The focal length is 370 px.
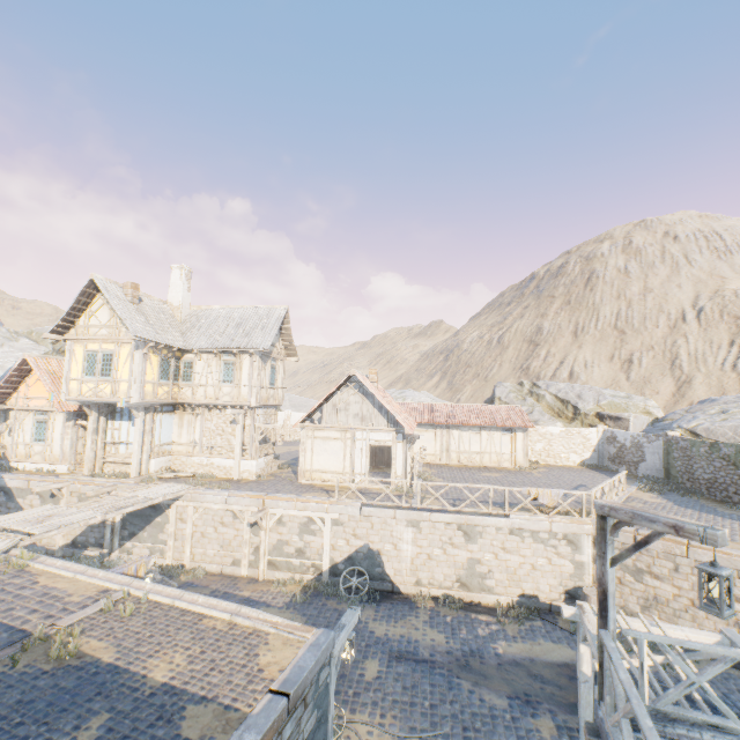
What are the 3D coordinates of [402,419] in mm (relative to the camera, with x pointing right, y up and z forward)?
(1742, -2598, 19562)

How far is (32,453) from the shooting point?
20516 mm

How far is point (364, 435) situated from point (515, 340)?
6008 cm

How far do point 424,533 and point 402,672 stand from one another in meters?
5.11

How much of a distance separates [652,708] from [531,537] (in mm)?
9677

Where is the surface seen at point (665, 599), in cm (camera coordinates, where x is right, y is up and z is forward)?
(1004, -780, 1258)

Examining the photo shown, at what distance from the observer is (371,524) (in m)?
15.5

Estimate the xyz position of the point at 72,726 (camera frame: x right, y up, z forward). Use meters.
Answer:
(-3.95, -4.74, 4.91)

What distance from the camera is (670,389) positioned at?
4488 centimetres

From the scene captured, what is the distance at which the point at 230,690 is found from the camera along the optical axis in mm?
5605

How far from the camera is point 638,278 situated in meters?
68.1

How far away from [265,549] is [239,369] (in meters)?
9.31

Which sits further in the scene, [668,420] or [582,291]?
[582,291]

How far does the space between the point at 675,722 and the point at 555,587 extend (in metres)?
9.96

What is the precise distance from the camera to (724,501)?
61.0 feet

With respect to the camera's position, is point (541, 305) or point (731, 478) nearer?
point (731, 478)

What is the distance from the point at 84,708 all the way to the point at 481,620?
480 inches

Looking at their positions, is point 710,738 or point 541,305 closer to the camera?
point 710,738

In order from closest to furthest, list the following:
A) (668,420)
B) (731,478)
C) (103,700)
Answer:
(103,700) → (731,478) → (668,420)

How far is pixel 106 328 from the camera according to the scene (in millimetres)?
18250

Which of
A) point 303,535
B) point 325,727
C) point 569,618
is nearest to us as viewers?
point 325,727

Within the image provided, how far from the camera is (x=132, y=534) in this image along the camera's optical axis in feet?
56.0

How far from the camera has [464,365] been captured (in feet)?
247
